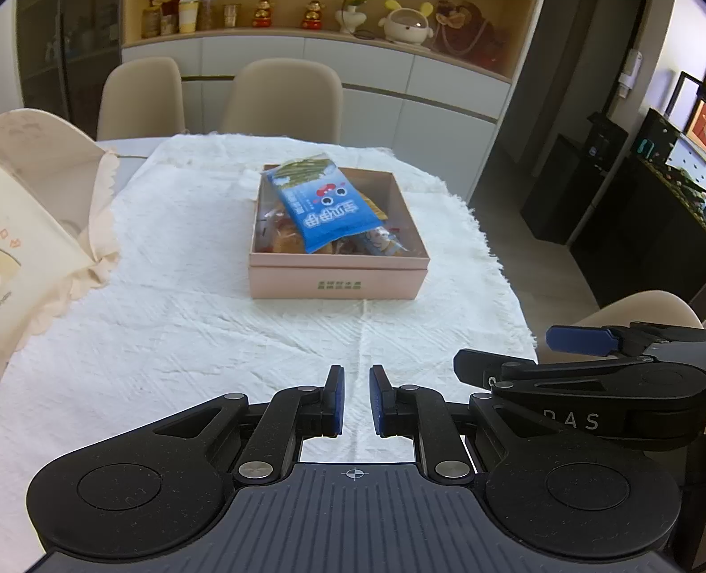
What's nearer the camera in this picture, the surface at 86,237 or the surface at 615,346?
the surface at 615,346
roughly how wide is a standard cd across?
about 12 cm
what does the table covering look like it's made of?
it looks like a woven fabric with frayed edges.
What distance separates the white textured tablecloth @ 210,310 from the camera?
34.9 centimetres
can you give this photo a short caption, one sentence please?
a robot gripper faces a box of packaged snacks on a dining table.
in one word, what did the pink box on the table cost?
unknown
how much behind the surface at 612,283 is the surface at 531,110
74.3 centimetres
